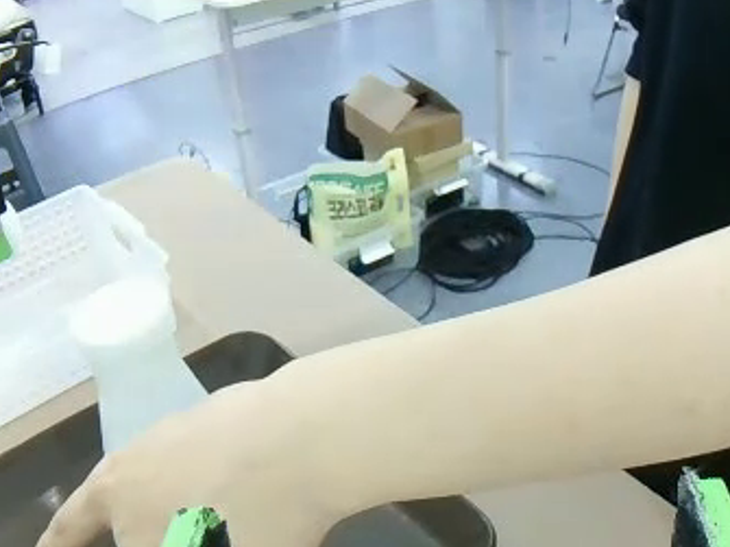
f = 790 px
Comparing the spot at pixel (419, 245) with the spot at pixel (402, 14), the object at greater depth is the spot at pixel (402, 14).
Given the spot at pixel (652, 22) and the spot at pixel (332, 49), the farther one from the lens is the spot at pixel (332, 49).
Between the spot at pixel (652, 22) and the spot at pixel (602, 90), the distance is three hundred two centimetres.
Between the spot at pixel (602, 90) and the spot at pixel (369, 493), the one lying at greater depth is the spot at pixel (602, 90).
From the lens, the spot at pixel (114, 343) is about thirty-six centimetres away.
